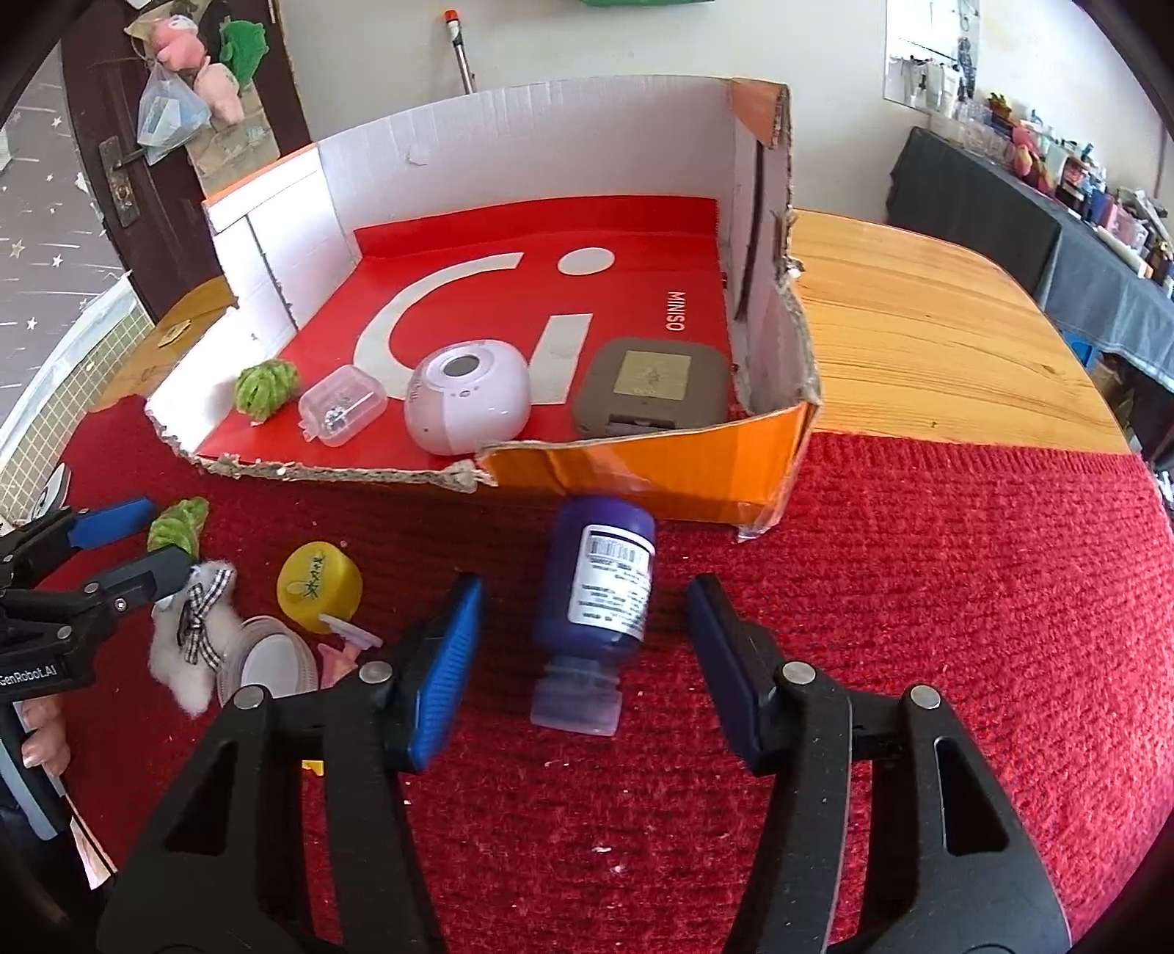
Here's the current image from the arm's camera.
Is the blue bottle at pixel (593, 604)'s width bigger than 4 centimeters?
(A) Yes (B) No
(B)
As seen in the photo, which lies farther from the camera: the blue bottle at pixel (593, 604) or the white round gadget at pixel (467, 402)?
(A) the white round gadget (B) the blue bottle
(A)
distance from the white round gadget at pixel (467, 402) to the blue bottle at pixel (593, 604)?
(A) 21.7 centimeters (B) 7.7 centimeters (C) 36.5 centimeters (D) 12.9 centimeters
(B)
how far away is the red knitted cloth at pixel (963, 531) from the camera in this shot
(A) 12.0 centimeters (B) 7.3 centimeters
(A)
